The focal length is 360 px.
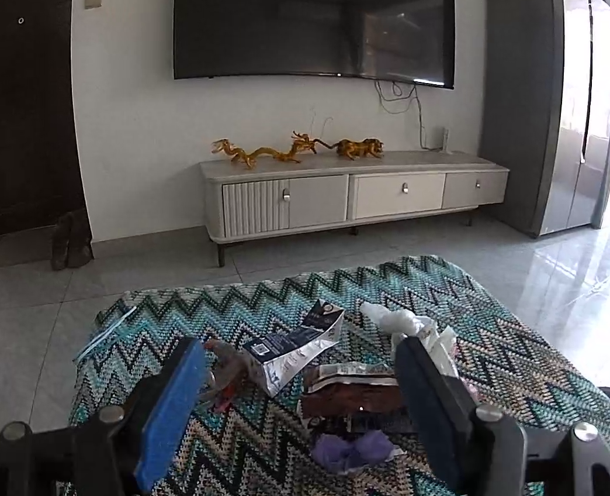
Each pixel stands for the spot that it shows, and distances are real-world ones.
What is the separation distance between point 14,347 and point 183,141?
3.793 ft

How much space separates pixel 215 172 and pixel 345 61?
2.837 ft

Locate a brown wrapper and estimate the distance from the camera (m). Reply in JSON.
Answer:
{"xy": [352, 395], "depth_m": 0.304}

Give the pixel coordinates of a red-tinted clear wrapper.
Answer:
(224, 369)

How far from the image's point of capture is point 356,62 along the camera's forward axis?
1.650 m

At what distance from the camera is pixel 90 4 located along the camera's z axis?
1120 mm

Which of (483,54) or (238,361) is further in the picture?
(483,54)

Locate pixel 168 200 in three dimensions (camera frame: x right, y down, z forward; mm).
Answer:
(-657, -230, 1634)

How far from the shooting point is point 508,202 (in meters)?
2.095

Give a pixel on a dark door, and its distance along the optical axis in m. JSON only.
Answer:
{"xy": [19, 88], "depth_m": 1.523}

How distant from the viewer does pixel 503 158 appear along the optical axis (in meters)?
2.072

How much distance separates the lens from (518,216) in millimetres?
2035

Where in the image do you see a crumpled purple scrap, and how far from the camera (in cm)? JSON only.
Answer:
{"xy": [352, 451], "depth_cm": 26.6}

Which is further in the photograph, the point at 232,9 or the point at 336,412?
the point at 232,9

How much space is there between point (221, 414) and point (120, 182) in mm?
1503

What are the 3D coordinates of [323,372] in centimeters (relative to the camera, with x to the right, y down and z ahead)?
(1.9, 12.6, 35.0)

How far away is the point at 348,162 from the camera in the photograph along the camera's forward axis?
5.498 ft

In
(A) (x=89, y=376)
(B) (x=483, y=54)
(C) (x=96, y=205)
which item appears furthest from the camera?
(B) (x=483, y=54)

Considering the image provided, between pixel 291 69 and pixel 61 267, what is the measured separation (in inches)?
58.20

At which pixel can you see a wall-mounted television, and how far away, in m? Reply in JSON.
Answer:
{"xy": [314, 0], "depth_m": 1.429}

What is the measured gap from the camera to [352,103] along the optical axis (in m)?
1.779

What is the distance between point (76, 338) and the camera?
3.538 ft

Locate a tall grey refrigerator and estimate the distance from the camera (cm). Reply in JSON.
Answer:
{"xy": [551, 99], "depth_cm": 160.5}
